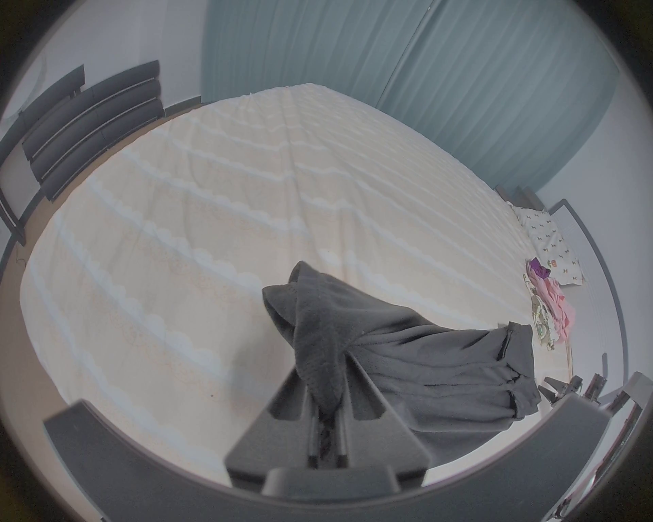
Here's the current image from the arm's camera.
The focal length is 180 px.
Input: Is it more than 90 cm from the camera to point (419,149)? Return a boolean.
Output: false
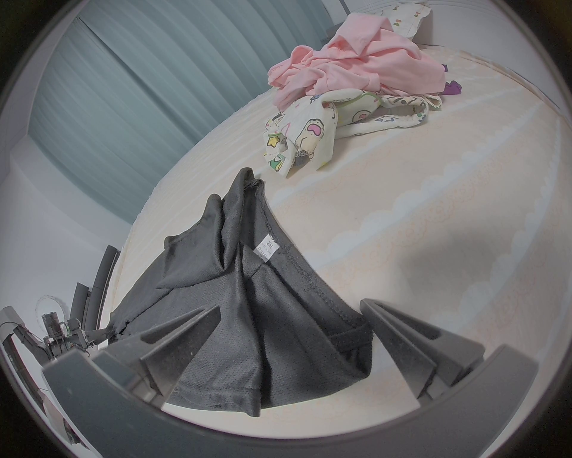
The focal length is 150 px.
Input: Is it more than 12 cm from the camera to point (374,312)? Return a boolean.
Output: false
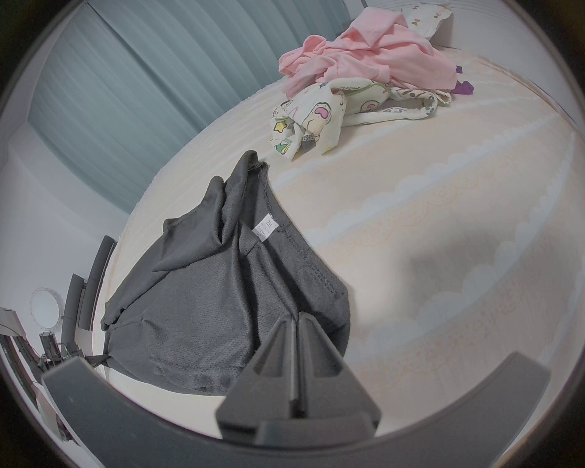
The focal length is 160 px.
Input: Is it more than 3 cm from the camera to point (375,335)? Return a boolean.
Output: true
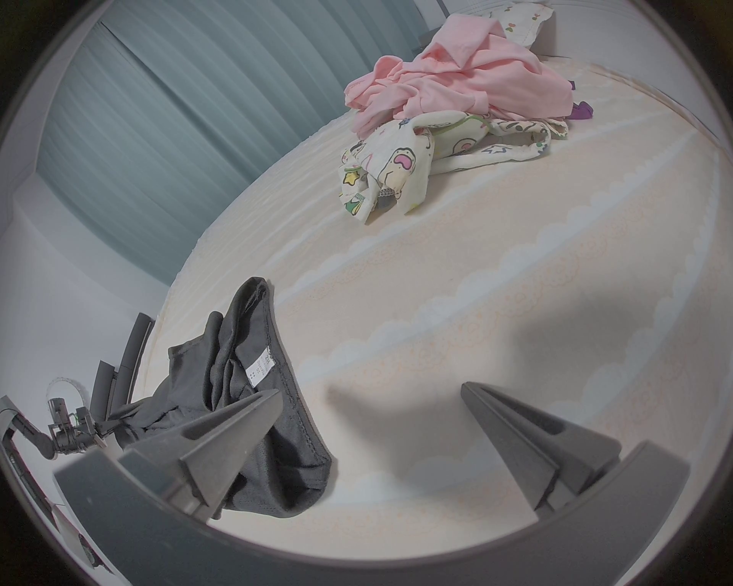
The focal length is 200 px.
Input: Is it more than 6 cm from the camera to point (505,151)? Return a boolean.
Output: true
